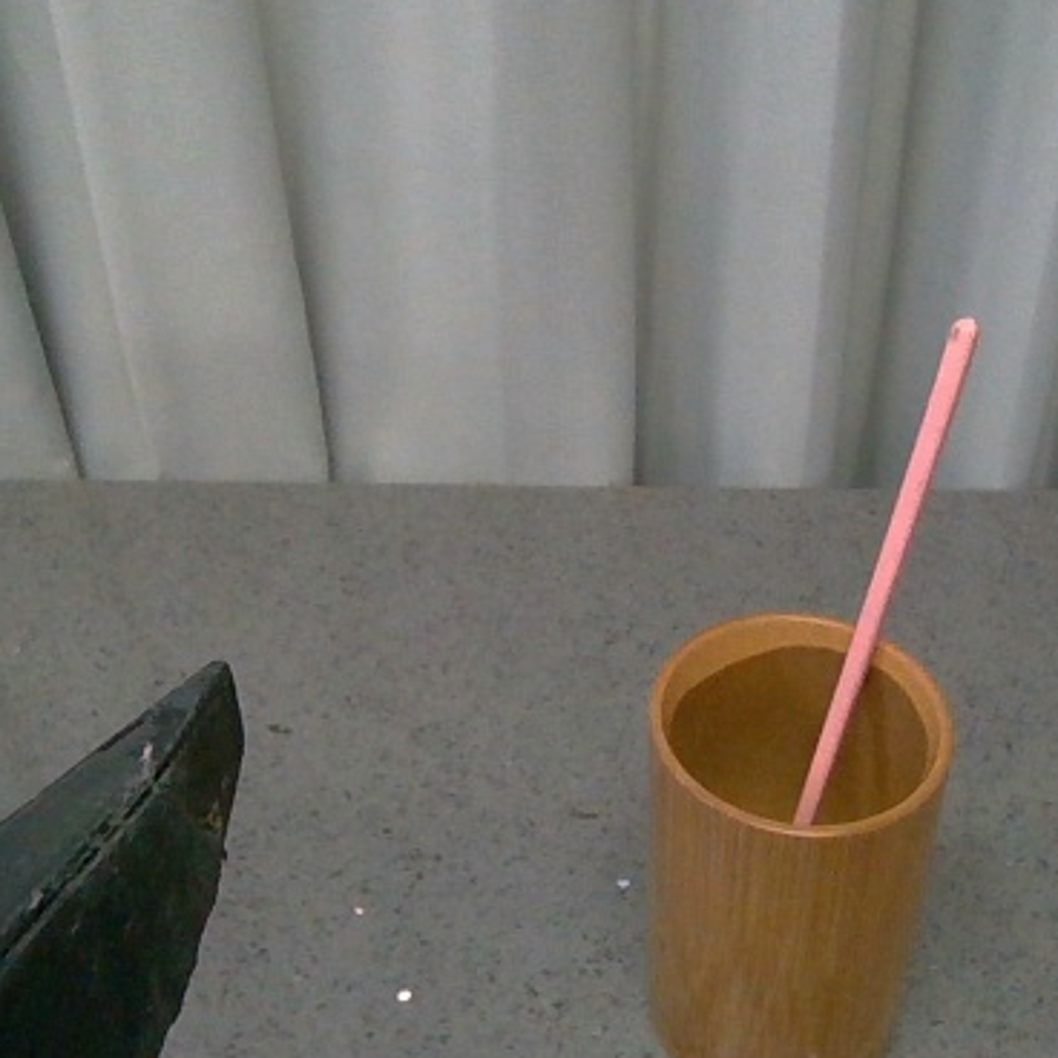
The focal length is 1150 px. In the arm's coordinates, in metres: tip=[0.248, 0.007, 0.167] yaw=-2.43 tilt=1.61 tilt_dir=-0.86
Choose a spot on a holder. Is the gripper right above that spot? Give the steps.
Holder: pixel (792, 895)
Going straight down, the gripper lands: below the image
Error right in the image ≈ 0.036 m
Error up in the image ≈ 0.122 m
Image right, in the arm's axes = (cos(yaw), sin(yaw)) = (cos(-2.43), sin(-2.43)) = (-0.757, -0.653)
Image up, in the arm's axes = (-sin(yaw), cos(yaw)) = (0.653, -0.757)
Move = error right × image right + error up × image up = 0.036 × (-0.757, -0.653) + 0.122 × (0.653, -0.757) = (0.052, -0.116) m
New position = tip + move = (0.248, 0.007) + (0.052, -0.116) = (0.300, -0.109) m
Length of the move = √(0.052² + (-0.116)²) = 0.127 m
Lined up (within 0.02 m)? 0.127 ≥ 0.02, so no
